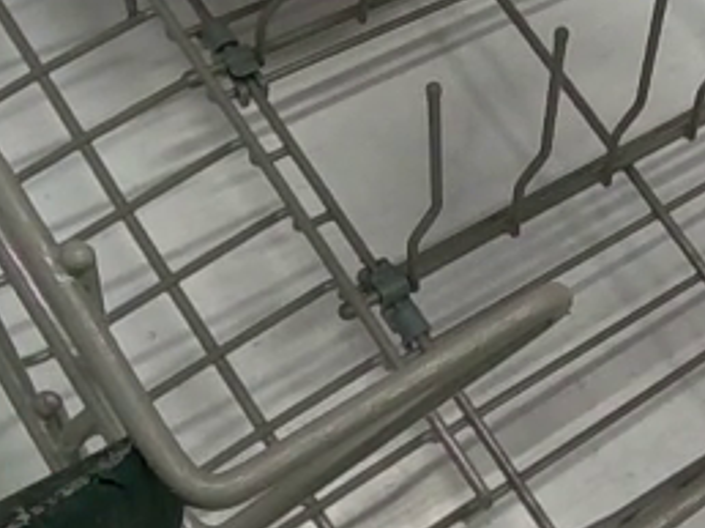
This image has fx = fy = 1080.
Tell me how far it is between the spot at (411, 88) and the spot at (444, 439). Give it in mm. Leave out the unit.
148
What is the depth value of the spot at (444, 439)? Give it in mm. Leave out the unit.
383
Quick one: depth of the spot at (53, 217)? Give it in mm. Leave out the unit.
407
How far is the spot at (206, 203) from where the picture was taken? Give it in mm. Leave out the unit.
412
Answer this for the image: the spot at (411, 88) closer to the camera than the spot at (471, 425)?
no
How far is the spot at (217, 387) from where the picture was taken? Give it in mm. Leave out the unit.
383
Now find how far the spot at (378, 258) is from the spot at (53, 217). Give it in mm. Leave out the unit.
118
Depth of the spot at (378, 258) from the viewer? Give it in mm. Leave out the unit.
409
